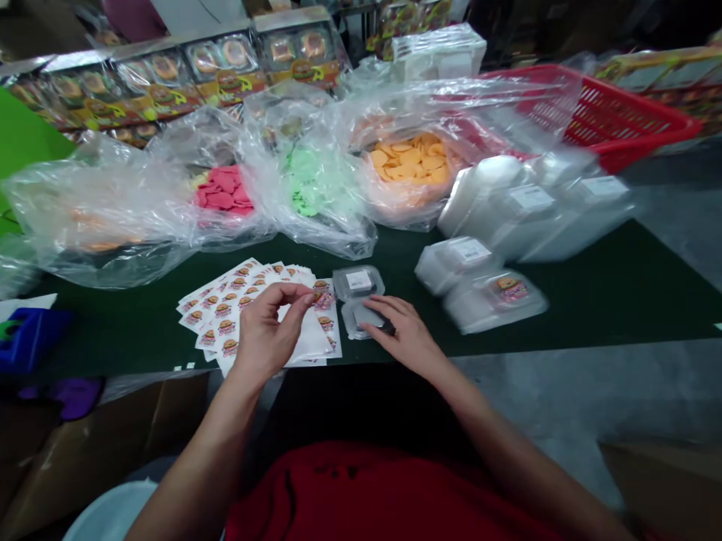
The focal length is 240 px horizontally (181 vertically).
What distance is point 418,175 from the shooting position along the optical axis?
60.2 centimetres

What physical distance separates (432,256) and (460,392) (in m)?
0.243

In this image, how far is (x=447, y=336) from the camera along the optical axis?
111.6 centimetres

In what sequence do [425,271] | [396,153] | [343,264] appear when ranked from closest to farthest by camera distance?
[425,271] → [343,264] → [396,153]

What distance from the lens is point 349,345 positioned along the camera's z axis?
0.413 metres

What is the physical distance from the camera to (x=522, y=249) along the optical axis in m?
0.448

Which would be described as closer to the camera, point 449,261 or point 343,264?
point 449,261

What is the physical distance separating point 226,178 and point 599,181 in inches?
28.96

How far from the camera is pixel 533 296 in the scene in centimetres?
31.6

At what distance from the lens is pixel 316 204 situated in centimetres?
47.2

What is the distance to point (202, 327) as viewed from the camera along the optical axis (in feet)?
1.415

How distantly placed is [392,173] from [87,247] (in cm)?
79.5

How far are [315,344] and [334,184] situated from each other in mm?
420

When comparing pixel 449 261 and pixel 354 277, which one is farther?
pixel 354 277

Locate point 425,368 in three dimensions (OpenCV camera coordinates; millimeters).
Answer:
(81, 167, 315)

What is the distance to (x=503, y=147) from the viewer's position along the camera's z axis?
46.5 cm

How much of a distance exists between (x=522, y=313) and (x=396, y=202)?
35.4cm

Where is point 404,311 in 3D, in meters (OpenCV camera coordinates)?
(0.064, 0.083, 0.369)

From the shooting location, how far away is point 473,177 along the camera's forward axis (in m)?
0.408

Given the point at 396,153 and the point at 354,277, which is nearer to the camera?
the point at 354,277

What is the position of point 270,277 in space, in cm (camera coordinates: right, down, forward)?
(-19.3, 2.0, 49.3)

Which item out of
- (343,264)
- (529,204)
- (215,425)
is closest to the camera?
(215,425)

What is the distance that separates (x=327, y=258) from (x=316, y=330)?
0.212 metres
